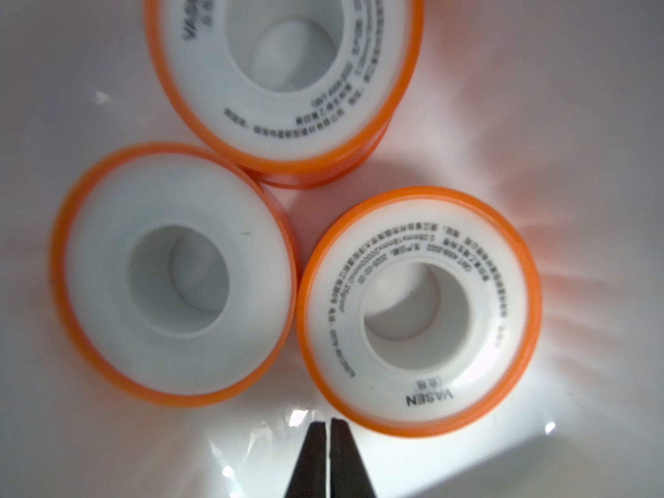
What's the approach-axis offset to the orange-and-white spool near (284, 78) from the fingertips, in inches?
~1.9 in
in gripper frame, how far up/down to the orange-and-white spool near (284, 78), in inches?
3.9 in up
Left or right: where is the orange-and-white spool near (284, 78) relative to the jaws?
left
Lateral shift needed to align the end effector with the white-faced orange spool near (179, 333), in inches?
1.8 in to the left
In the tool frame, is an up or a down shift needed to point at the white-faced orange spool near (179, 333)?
up
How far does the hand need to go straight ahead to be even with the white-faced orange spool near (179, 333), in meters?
~0.006 m
